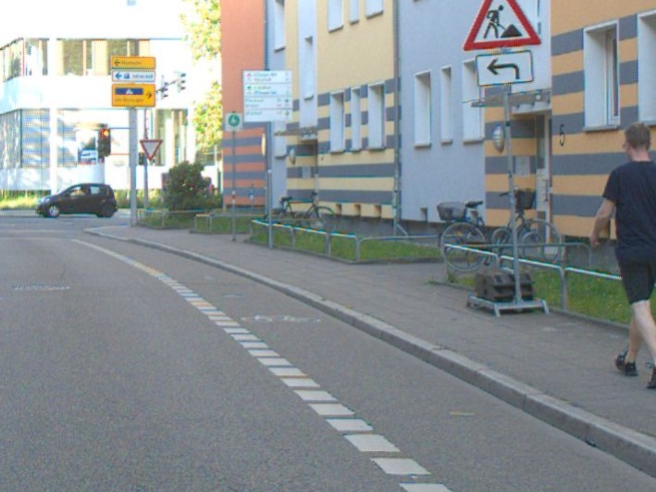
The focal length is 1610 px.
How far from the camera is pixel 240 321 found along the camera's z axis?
17.1 m

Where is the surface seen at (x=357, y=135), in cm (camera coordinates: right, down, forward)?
(66, -241, 3703)

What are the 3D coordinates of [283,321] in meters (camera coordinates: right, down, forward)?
(-0.49, 0.78, 17.44)

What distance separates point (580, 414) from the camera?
1053 centimetres

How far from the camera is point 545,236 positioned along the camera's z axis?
78.5 feet

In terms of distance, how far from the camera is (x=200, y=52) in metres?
78.5

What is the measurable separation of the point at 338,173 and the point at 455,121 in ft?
29.6

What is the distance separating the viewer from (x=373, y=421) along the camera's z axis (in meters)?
10.3

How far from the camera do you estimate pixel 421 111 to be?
32337mm

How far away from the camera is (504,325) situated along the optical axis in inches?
625

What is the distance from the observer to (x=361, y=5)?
3619 centimetres

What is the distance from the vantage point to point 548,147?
86.0 ft

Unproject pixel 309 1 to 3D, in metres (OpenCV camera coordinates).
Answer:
(-0.49, -5.92, 41.00)
